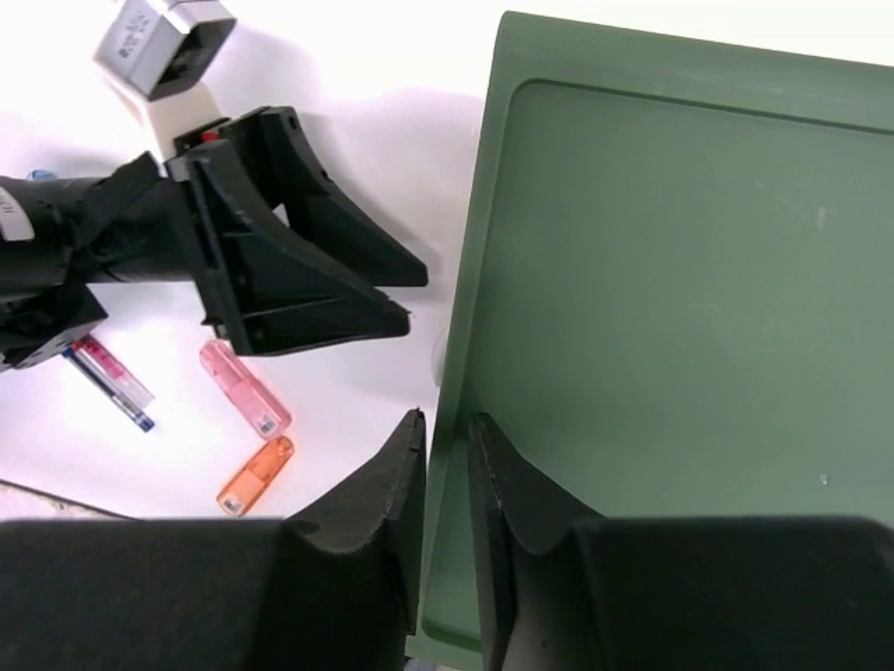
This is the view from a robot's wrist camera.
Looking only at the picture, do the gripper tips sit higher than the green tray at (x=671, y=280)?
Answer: No.
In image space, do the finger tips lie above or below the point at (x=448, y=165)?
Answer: Below.
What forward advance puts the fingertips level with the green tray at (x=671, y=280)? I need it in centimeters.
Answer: 1.4 centimeters.
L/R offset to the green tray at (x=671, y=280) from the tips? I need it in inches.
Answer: Right by 2.1 inches.
